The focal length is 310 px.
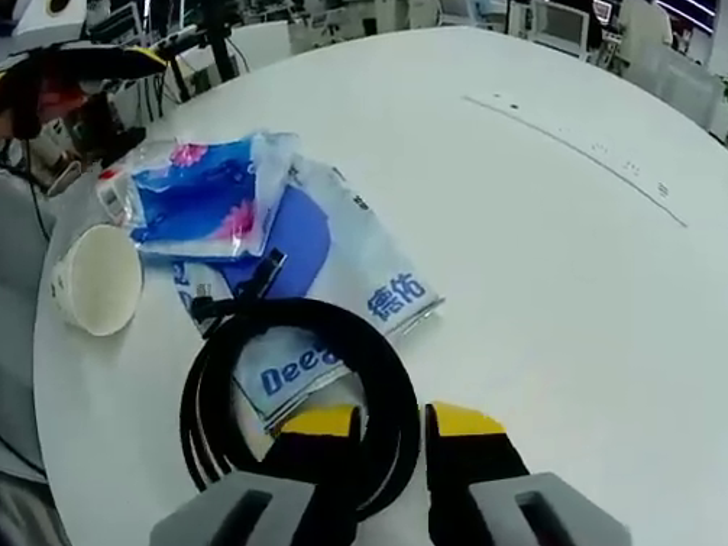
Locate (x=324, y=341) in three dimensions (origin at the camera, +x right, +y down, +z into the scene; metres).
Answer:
(-0.017, 0.029, 0.130)

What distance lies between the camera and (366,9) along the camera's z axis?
3271mm

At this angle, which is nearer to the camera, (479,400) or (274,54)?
(479,400)

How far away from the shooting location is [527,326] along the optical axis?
0.140 m

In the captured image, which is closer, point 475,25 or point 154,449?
point 154,449

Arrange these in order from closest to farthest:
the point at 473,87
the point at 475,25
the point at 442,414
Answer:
the point at 442,414, the point at 473,87, the point at 475,25

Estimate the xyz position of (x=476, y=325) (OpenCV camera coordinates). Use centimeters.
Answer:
(5.6, 2.6, 14.5)

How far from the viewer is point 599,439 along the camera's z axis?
97mm

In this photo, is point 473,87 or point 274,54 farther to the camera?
point 274,54

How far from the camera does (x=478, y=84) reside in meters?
0.340

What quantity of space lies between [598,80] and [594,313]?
623mm

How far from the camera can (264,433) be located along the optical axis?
12.4 centimetres

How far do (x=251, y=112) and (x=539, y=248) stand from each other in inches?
14.82

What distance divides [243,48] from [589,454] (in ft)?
7.052

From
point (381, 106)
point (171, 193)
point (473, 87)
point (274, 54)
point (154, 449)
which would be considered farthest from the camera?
point (274, 54)

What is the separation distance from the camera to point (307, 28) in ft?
11.505

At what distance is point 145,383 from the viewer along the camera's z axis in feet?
0.466

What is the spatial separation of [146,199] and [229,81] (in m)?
0.468

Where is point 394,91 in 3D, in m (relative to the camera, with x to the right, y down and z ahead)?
(0.034, -0.225, 0.332)

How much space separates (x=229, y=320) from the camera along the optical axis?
137mm

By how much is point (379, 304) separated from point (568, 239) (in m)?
0.135

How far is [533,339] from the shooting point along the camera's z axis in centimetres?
13.5

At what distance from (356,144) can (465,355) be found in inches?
8.04
